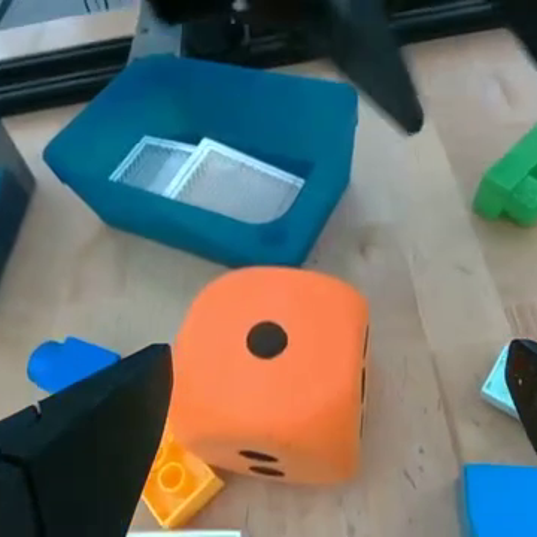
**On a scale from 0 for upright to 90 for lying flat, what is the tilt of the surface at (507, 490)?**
89°.

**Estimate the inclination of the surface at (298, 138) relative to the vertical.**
8°.

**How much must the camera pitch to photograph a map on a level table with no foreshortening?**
37°.

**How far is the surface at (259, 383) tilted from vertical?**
89°.

